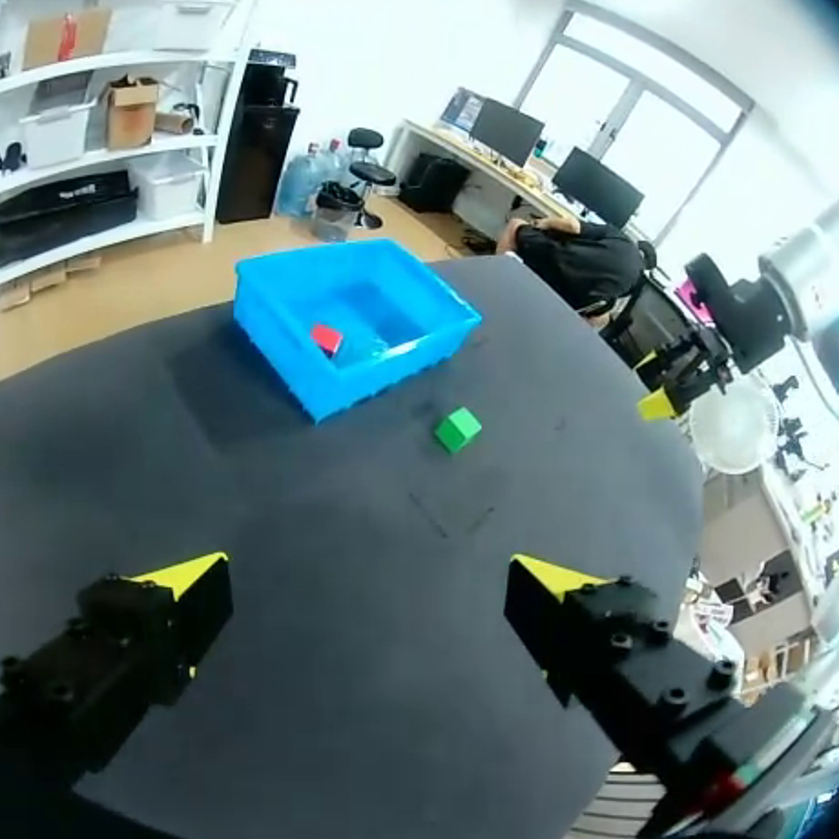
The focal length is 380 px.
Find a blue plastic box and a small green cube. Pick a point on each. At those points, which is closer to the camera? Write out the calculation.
Blue plastic box: pixel (396, 312), depth ≈ 48.1 cm
Small green cube: pixel (456, 429), depth ≈ 36.4 cm
Comparison: 36.4 < 48.1
Closer: small green cube
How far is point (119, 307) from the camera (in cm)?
122.2
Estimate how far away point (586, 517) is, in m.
0.391
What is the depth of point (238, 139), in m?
1.377
